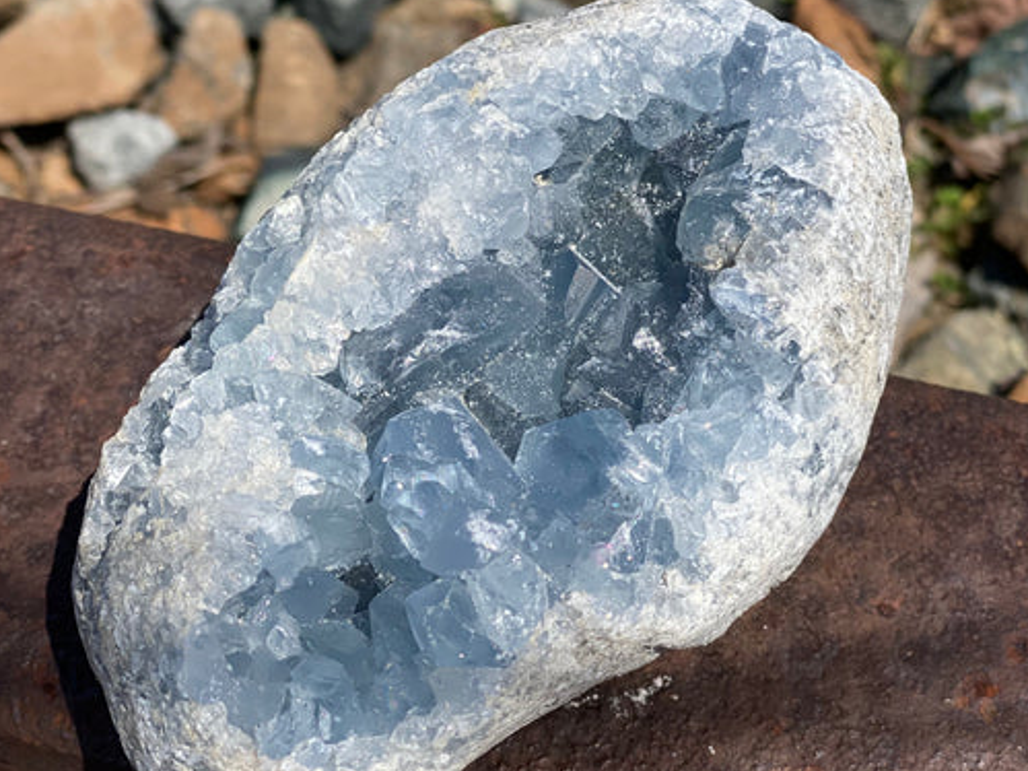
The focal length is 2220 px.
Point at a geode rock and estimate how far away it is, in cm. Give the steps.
Pixel: (497, 407)
Endpoints: (139, 765), (843, 66)
Apparent size = √((843 − 139)² + (765 − 66)²) = 992 px
Actual size ≈ 10.9 cm
Distance from the camera = focal length × actual size / apparent size = 2220 × 10.9 / 992 = 24.4 cm
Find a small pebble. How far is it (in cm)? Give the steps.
Pixel: (118, 147)
Endpoints: (73, 155), (176, 135)
Apparent size = √((176 − 73)² + (155 − 135)²) = 105 px
Actual size ≈ 2.0 cm
Distance from the camera = focal length × actual size / apparent size = 2220 × 2.0 / 105 = 42.3 cm
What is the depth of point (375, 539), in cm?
23.8
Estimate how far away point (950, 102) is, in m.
0.446
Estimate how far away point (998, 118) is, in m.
0.440
